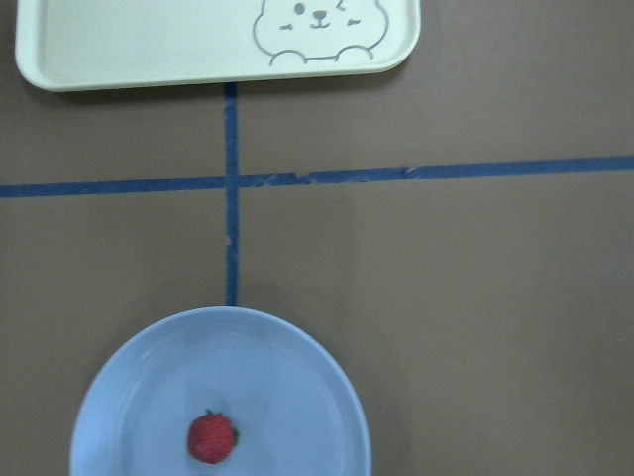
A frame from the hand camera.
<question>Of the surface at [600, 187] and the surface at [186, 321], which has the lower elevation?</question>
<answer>It's the surface at [600, 187].</answer>
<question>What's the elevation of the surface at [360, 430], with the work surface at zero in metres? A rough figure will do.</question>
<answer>It's 0.02 metres up.</answer>
